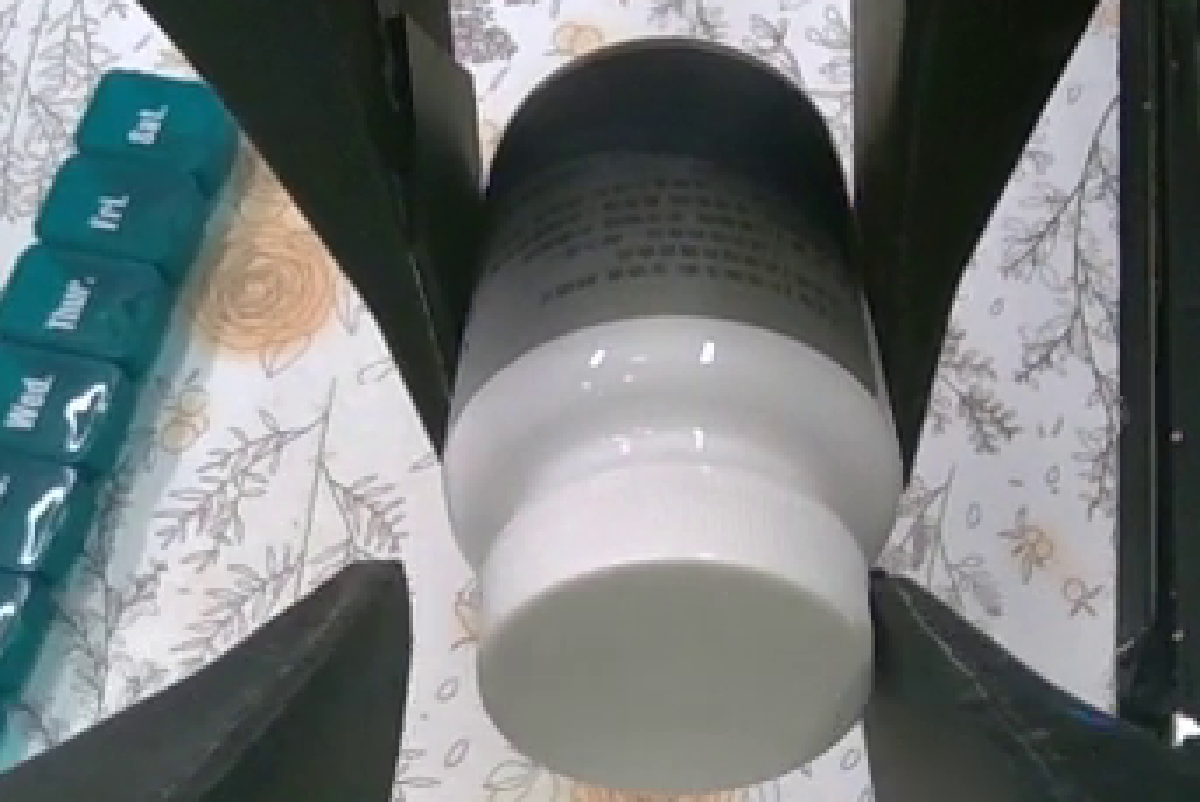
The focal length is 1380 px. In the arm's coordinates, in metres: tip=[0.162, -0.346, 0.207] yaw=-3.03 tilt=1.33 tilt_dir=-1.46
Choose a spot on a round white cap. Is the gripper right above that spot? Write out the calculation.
Round white cap: pixel (676, 642)
Spot straight below the gripper: (631, 602)
Offset right in the picture ≈ 0.004 m
Offset up in the picture ≈ -0.010 m
Picture right, in the arm's axes = (cos(yaw), sin(yaw)) = (cos(-3.03), sin(-3.03)) = (-0.994, -0.111)
Picture up, in the arm's axes = (-sin(yaw), cos(yaw)) = (0.111, -0.994)
Move = offset right * picture right + offset up * picture up = 0.004 * (-0.994, -0.111) + (-0.010) * (0.111, -0.994) = (-0.005, 0.009) m
Goal = tip + move = (0.162, -0.346) + (-0.005, 0.009) = (0.157, -0.337) m
Distance to move = sqrt((-0.005)^2 + 0.009^2) = 0.010 m
Lined up (within 0.02 m)? 0.010 < 0.02, so yes
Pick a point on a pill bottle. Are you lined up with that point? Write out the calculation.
Pill bottle: pixel (676, 474)
Spot straight below the gripper: (631, 602)
Offset right in the picture ≈ 0.004 m
Offset up in the picture ≈ 0.004 m
Picture right, in the arm's axes = (cos(yaw), sin(yaw)) = (cos(-3.03), sin(-3.03)) = (-0.994, -0.111)
Picture up, in the arm's axes = (-sin(yaw), cos(yaw)) = (0.111, -0.994)
Move = offset right * picture right + offset up * picture up = 0.004 * (-0.994, -0.111) + 0.004 * (0.111, -0.994) = (-0.004, -0.004) m
Goal = tip + move = (0.162, -0.346) + (-0.004, -0.004) = (0.158, -0.350) m
Distance to move = sqrt((-0.004)^2 + (-0.004)^2) = 0.006 m
Lined up (within 0.02 m)? 0.006 < 0.02, so yes
